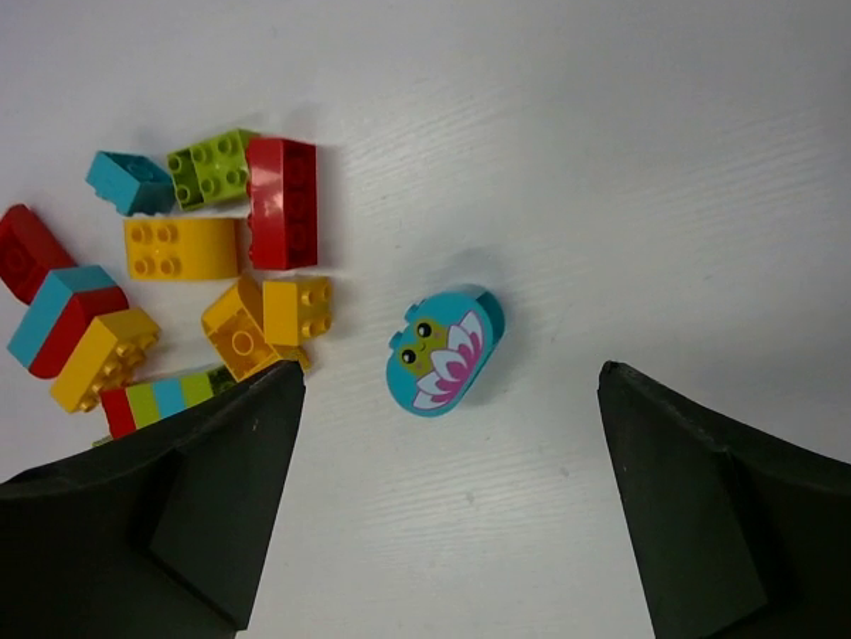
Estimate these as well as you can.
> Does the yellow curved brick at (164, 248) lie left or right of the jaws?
Left.
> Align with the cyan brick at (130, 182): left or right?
From what I can see, left.
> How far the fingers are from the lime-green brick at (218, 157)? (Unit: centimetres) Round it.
That's about 20 centimeters.
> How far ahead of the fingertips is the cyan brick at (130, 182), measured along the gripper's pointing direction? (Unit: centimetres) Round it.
Still 15 centimeters.
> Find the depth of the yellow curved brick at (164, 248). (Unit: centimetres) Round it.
Roughly 28 centimeters.
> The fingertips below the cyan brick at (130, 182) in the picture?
Yes.
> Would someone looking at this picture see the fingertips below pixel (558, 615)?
No.
